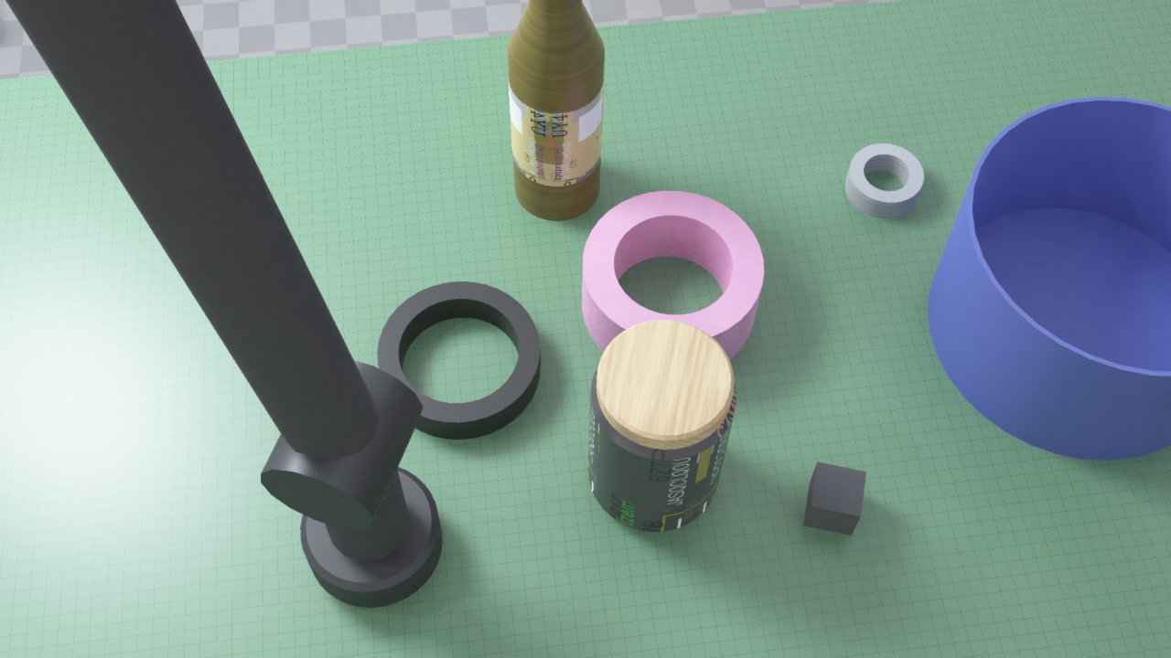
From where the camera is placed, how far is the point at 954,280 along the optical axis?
2.737 ft

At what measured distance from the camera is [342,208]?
3.086ft

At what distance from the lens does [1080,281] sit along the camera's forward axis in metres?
0.91

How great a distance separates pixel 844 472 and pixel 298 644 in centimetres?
33.5

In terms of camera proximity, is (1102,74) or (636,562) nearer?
(636,562)

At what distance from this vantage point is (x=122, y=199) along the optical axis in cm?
94.2

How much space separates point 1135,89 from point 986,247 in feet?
0.65

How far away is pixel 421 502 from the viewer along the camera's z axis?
792 mm

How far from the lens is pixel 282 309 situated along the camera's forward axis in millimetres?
561

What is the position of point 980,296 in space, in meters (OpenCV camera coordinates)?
(0.232, -0.019, 0.800)

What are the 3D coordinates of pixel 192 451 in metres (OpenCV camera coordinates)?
(-0.244, 0.076, 0.846)

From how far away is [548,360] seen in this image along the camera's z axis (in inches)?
34.70

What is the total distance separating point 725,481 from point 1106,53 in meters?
0.47

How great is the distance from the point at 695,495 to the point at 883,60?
408 mm

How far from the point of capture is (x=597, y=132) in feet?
2.89

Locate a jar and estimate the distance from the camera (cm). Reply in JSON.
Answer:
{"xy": [660, 424], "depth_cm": 71.7}

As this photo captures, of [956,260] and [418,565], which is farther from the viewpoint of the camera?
[956,260]

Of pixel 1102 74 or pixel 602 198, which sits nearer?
pixel 602 198
